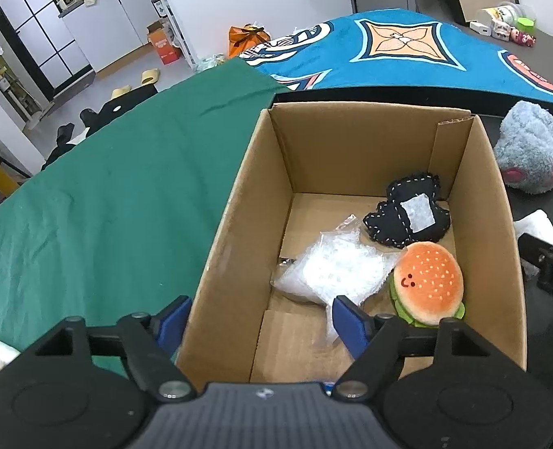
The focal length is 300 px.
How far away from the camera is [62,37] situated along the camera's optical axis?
6.059 feet

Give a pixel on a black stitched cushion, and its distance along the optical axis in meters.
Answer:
(406,218), 0.197 meters

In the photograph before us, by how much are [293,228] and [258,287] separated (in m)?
0.07

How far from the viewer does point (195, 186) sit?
1.050 ft

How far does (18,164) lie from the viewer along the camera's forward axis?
1.15 metres

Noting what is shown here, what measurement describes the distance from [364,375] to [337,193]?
19.6cm

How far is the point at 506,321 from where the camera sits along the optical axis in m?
0.10

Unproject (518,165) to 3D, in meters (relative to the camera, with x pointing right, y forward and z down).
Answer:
(0.201, 0.187, -0.049)

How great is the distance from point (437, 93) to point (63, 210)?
520 mm

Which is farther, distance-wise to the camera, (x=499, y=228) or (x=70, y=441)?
(x=499, y=228)

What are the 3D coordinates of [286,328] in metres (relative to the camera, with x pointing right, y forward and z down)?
(0.007, 0.193, 0.069)

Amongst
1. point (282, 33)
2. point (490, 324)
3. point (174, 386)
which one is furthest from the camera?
point (282, 33)

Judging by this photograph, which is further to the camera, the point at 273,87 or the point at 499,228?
the point at 273,87

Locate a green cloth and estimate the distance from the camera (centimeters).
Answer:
[105,202], 35.6 centimeters

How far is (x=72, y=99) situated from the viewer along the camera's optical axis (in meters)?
2.00

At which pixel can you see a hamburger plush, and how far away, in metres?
(428, 283), 0.161 metres

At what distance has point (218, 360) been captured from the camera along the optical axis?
0.454 ft

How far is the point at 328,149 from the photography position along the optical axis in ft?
0.70

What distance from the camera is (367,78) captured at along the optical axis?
1.187 feet

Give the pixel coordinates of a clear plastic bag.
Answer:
(332, 271)

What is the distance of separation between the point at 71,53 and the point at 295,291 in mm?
3121
